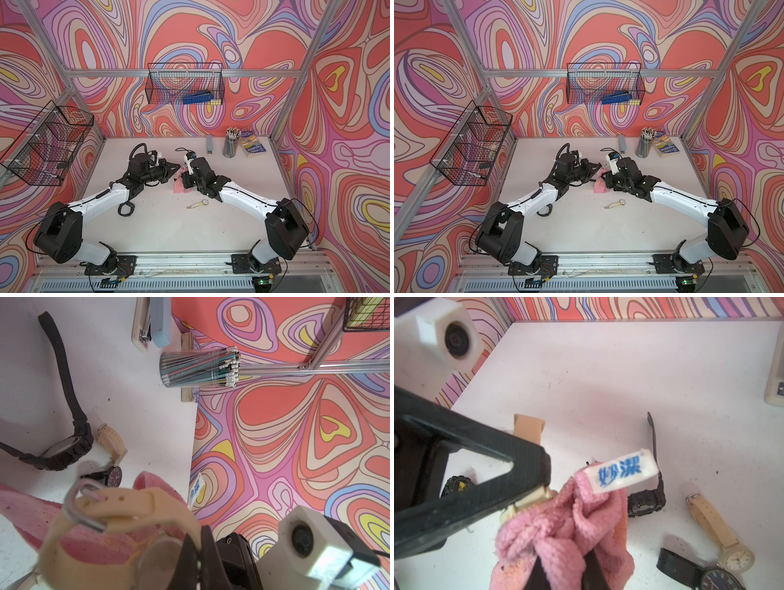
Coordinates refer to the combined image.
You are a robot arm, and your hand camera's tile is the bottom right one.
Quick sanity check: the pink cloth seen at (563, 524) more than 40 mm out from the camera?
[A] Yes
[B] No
A
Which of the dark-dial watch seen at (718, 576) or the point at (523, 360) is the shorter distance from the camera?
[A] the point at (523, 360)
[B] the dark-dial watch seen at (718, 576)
B
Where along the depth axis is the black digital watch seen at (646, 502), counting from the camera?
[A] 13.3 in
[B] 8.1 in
B
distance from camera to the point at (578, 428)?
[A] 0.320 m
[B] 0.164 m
A
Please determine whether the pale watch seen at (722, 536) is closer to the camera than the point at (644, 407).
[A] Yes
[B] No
A
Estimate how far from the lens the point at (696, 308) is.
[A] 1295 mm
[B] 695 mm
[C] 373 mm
C
